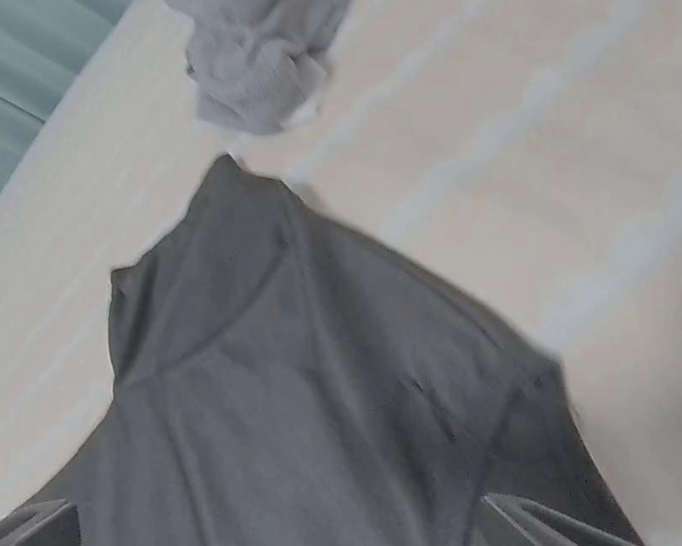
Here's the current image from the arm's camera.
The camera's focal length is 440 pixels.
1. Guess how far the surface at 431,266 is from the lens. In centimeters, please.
17.8cm
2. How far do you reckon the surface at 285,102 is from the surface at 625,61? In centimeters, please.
17.8cm
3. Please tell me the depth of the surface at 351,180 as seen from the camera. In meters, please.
0.222m
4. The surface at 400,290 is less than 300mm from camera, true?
Yep
